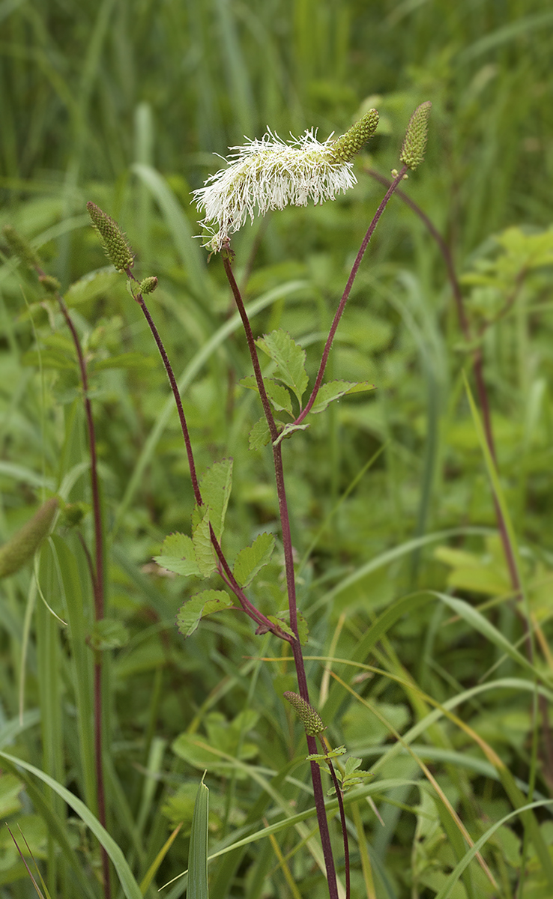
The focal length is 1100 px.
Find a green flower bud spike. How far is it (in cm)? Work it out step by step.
Pixel: (416, 136)
Opposite edges: (408, 167), (427, 100)
Span in the image = √((427 − 408)² + (167 − 100)²) = 70 px
True span ≈ 2.5 cm
Depth = focal length × true span ÷ span in the image = 1100 × 2.5 ÷ 70 = 39.3 cm
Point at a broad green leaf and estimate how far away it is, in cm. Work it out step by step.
Pixel: (216, 493)
Opposite edges: (217, 539), (221, 459)
Span in the image = √((221 − 217)² + (539 − 459)²) = 80 px
True span ≈ 3.0 cm
Depth = focal length × true span ÷ span in the image = 1100 × 3.0 ÷ 80 = 41.2 cm
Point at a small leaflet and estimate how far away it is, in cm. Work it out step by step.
Pixel: (286, 360)
Opposite edges: (270, 332), (300, 407)
Span in the image = √((300 − 270)² + (407 − 332)²) = 81 px
True span ≈ 3.0 cm
Depth = focal length × true span ÷ span in the image = 1100 × 3.0 ÷ 81 = 40.7 cm
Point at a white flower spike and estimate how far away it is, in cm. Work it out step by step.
Pixel: (278, 176)
Opposite edges: (198, 210), (375, 129)
Span in the image = √((375 − 198)² + (210 − 129)²) = 195 px
True span ≈ 6.6 cm
Depth = focal length × true span ÷ span in the image = 1100 × 6.6 ÷ 195 = 37.2 cm
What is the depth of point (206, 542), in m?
0.396
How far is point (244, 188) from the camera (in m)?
0.370
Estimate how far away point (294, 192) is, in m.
0.374
